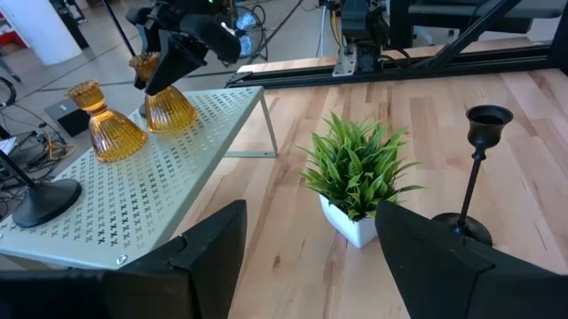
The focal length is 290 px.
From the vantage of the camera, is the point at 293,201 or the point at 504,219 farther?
the point at 293,201

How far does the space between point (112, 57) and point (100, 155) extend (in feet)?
17.656

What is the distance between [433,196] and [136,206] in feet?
1.206

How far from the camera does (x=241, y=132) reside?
614 mm

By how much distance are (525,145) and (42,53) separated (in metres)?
6.521

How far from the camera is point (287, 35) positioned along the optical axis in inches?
150.74

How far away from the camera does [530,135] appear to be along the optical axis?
0.439 meters

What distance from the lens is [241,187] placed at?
1.590 feet

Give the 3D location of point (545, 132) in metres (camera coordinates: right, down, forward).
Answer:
(0.398, -0.046, 0.437)

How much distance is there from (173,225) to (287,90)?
52.3 centimetres

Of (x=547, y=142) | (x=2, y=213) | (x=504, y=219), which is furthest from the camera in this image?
(x=2, y=213)

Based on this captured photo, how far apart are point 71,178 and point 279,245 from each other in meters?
0.276

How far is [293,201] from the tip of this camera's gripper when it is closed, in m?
0.331

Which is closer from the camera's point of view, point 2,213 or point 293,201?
point 293,201

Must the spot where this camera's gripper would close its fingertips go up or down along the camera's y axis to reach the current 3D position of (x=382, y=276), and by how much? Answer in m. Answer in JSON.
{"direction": "down", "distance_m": 0.111}

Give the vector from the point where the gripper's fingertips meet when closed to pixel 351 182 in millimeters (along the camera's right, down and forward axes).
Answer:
(52, 0, 170)

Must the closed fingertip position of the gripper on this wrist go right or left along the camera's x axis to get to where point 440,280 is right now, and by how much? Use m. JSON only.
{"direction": "right", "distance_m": 0.028}

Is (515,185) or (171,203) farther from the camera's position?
(515,185)

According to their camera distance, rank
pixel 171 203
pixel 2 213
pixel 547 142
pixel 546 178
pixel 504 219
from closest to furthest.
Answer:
pixel 171 203 → pixel 504 219 → pixel 546 178 → pixel 547 142 → pixel 2 213

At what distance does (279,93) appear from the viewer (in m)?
0.718

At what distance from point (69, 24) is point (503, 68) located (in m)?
6.592

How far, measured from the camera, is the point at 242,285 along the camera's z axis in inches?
13.78

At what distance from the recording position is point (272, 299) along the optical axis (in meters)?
0.329

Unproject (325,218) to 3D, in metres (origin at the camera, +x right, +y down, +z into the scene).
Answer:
(0.054, 0.078, 0.401)

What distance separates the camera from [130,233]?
0.264 meters

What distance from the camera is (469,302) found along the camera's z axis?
61mm

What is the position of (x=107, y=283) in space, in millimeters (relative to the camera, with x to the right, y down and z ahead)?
(-22, 15, 36)
